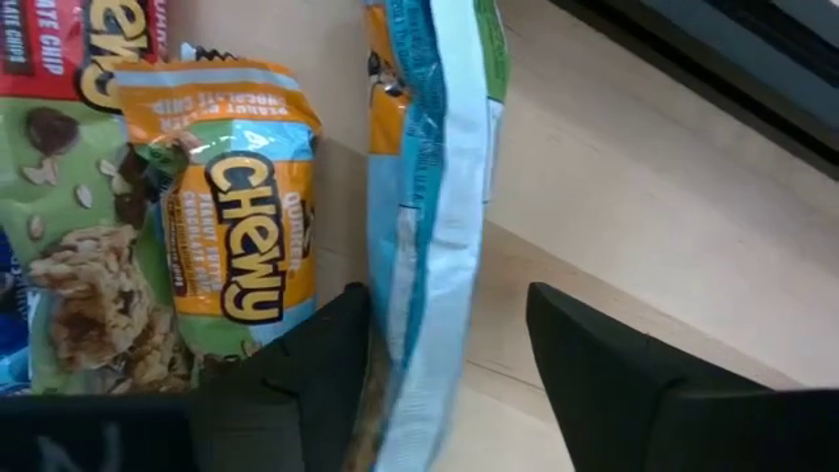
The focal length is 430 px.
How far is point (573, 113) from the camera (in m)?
0.105
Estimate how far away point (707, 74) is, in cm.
10.2
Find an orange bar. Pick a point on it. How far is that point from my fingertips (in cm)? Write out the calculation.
Where the fingertips would meet: pixel (458, 305), depth ≈ 10.9 cm
Orange bar: pixel (243, 216), depth ≈ 8.5 cm
Forward = object depth − fingertip depth = 8.5 − 10.9 = -2.4 cm
Right of the fingertips ≈ -4.5 cm
Down from the fingertips ≈ -2.2 cm
Distance = √(forward² + right² + down²) = √((-2.4)² + (-4.5)² + (-2.2)²) = 5.6 cm
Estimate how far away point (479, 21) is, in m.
0.073
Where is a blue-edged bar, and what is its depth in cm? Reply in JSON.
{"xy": [428, 197], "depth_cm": 7.8}
